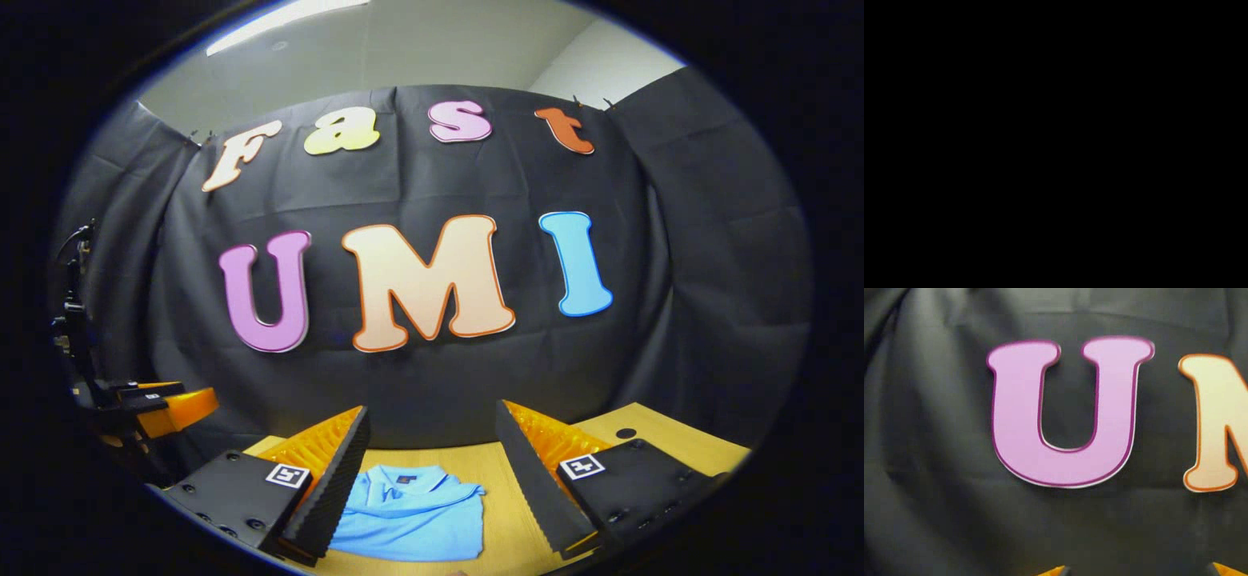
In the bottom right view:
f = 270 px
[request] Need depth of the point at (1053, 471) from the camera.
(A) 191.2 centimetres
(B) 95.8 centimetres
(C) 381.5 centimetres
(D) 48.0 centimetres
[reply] D
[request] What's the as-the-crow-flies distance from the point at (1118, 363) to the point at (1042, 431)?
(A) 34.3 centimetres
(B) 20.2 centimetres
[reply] B
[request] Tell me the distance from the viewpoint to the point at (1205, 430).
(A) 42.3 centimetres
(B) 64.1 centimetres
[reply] A
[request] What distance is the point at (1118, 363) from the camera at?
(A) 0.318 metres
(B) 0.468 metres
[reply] B
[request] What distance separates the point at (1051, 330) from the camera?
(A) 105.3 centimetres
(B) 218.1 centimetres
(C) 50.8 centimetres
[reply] C
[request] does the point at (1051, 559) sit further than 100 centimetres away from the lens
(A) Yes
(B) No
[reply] B
